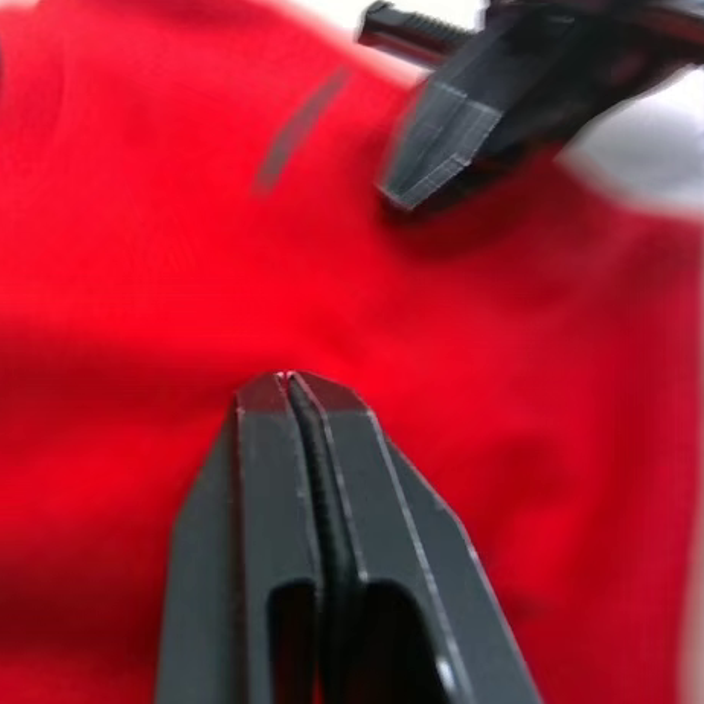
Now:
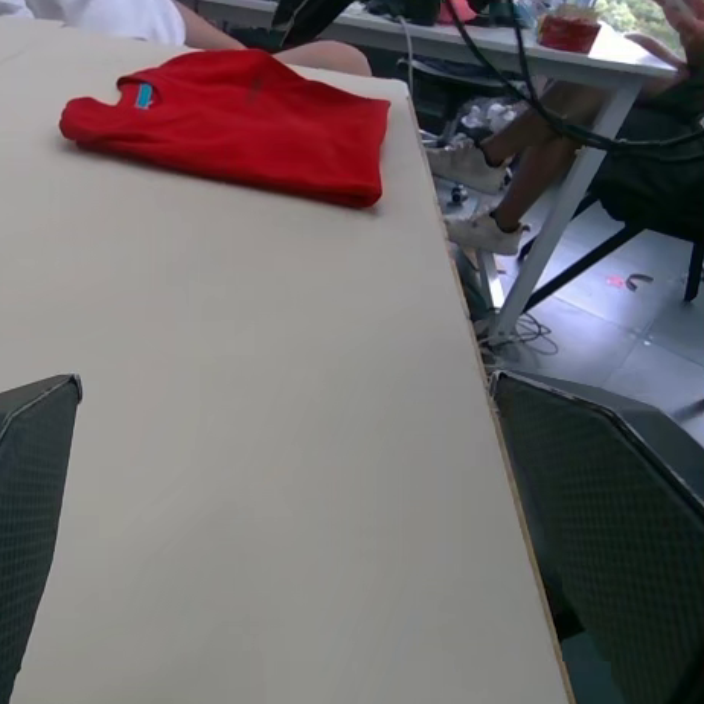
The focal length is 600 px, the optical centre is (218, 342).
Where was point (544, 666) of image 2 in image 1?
out of view
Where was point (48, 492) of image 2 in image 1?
on the gripper
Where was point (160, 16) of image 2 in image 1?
out of view
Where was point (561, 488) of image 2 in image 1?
on the gripper
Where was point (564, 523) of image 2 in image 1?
on the gripper
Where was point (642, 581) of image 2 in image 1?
on the gripper
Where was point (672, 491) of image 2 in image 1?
on the gripper
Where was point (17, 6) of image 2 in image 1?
out of view
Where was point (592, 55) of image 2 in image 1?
out of view
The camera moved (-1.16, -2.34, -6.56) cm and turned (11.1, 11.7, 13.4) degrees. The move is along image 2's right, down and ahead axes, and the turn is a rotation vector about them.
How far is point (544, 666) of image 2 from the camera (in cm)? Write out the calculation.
Match in image 1: out of view, so can't triangulate
Depth ≈ 16.6 cm
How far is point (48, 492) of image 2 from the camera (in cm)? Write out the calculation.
Match in image 1: it moves with the camera, so can't triangulate
Depth ≈ 8.4 cm
